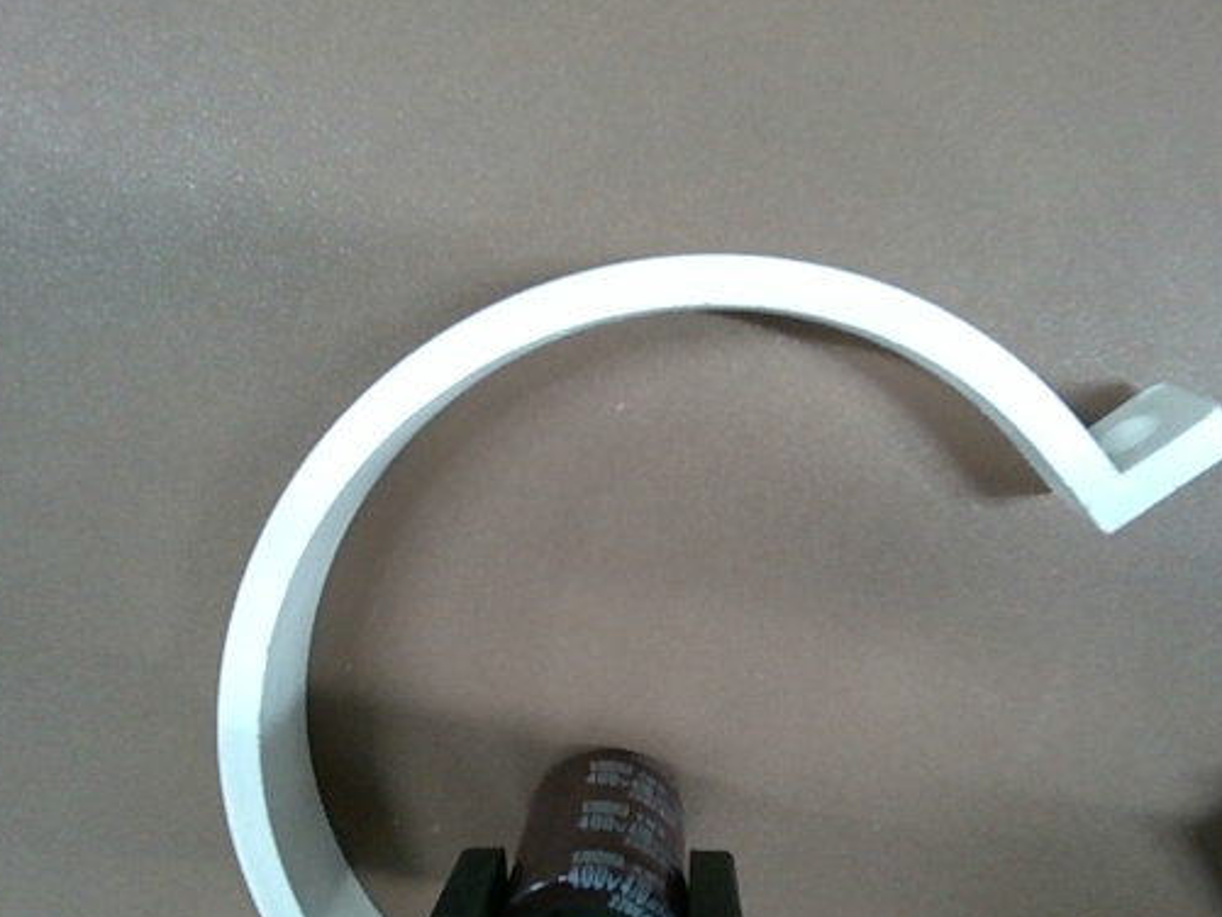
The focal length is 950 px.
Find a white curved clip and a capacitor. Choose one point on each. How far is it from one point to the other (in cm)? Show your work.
White curved clip: pixel (284, 652), depth ≈ 15.2 cm
Capacitor: pixel (598, 859), depth ≈ 14.0 cm
Offset in the image plane ≈ 6.0 cm
Depth offset = 15.2 - 14.0 = 1.2 cm
Straight-line distance = √(offset in the image plane² + depth offset²) = √(6.0² + 1.2²) = 6.1 cm
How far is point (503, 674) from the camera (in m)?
0.17
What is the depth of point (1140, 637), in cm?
17.5
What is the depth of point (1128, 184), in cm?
15.6
